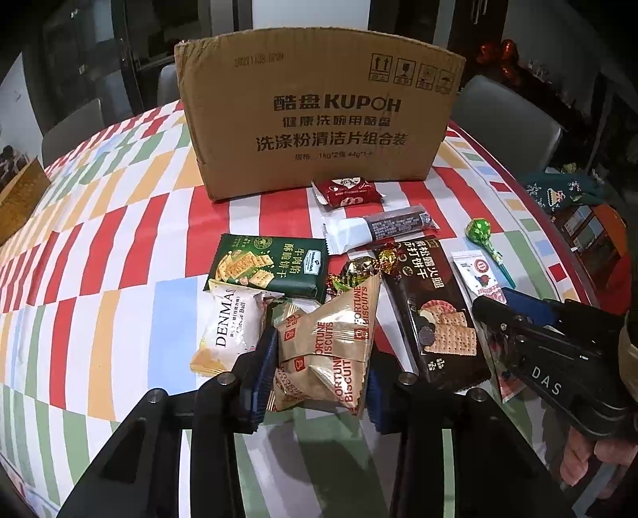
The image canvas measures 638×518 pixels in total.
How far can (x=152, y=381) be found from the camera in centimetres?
12.5

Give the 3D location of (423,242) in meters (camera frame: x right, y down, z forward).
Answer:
(0.082, -0.022, 0.173)

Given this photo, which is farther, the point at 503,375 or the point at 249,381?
the point at 503,375

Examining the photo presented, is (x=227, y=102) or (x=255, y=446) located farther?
(x=227, y=102)

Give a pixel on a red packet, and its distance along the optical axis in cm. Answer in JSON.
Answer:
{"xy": [347, 191], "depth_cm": 20.0}

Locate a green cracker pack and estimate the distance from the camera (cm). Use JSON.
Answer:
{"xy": [267, 267], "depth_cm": 16.1}

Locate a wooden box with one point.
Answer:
(20, 199)

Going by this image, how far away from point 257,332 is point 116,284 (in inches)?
5.83

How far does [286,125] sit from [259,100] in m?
0.030

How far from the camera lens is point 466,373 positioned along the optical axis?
123 millimetres

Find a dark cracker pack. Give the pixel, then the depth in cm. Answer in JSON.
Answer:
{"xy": [434, 307], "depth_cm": 14.6}

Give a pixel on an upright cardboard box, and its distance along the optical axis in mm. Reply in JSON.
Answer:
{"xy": [319, 119], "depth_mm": 162}

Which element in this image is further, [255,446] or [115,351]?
[115,351]

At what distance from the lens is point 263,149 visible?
175 millimetres

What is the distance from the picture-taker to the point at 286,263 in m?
0.162

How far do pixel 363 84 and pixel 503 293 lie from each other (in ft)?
0.645

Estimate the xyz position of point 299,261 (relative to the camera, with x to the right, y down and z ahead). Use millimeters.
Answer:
(-11, -6, 162)

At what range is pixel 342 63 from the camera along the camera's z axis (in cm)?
12.4

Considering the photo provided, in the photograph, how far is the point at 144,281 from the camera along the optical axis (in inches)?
6.48

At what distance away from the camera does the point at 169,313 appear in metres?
0.152

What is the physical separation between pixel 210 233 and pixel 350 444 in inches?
7.38

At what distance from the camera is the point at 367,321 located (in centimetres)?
9.8
